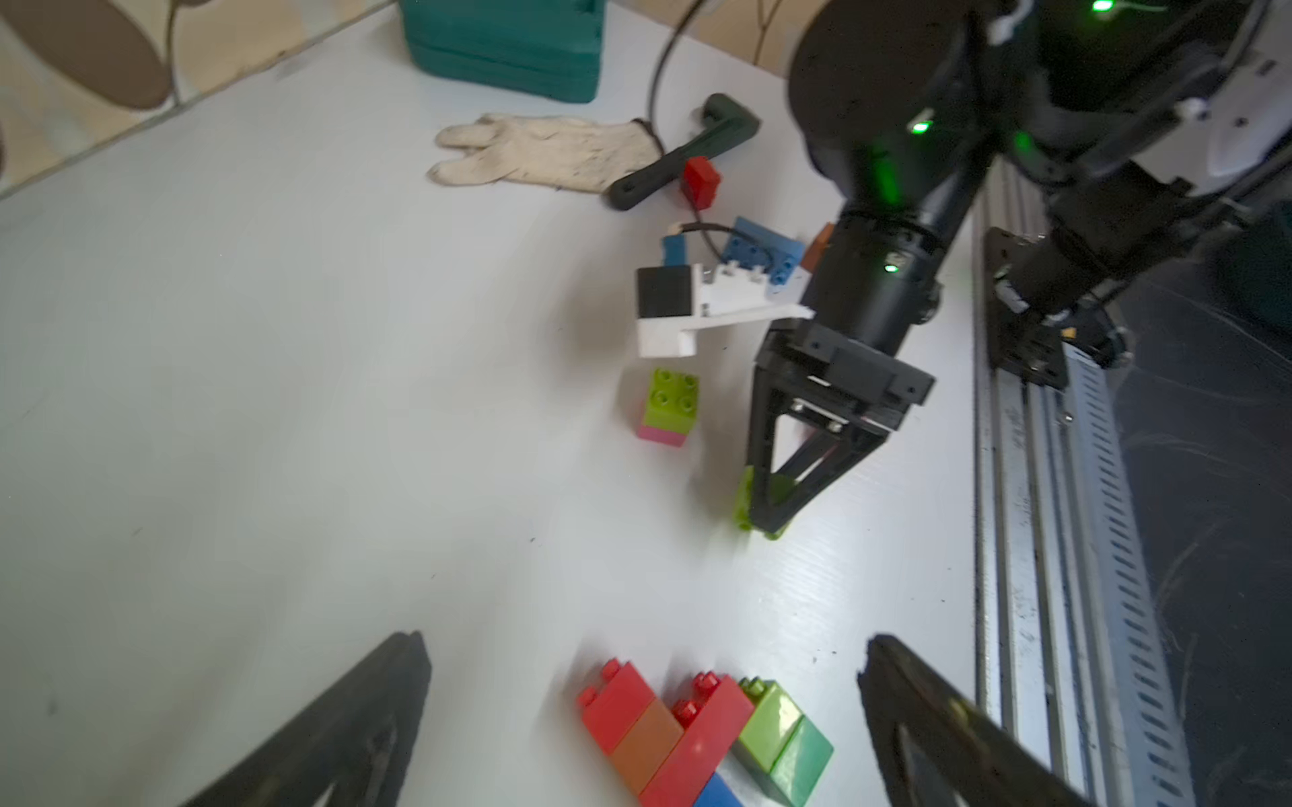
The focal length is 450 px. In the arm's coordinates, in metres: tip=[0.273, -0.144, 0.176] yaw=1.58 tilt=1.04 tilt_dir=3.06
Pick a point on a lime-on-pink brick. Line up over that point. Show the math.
Lime-on-pink brick: pixel (666, 407)
Spot straight below the gripper: (595, 684)
Gap right in the picture ≈ 0.035 m
Gap up in the picture ≈ 0.138 m
Picture right, in the arm's axes = (cos(yaw), sin(yaw)) = (cos(1.58), sin(1.58)) = (-0.009, 1.000)
Picture up, in the arm's axes = (-sin(yaw), cos(yaw)) = (-1.000, -0.009)
Move = gap right × picture right + gap up × picture up = 0.035 × (-0.009, 1.000) + 0.138 × (-1.000, -0.009) = (-0.138, 0.034) m
Target = tip + move = (0.273, -0.144) + (-0.138, 0.034) = (0.135, -0.110) m
Length of the move = √((-0.138)² + 0.034²) = 0.142 m
Already lined up (within 0.02 m)? 0.142 ≥ 0.02, so no
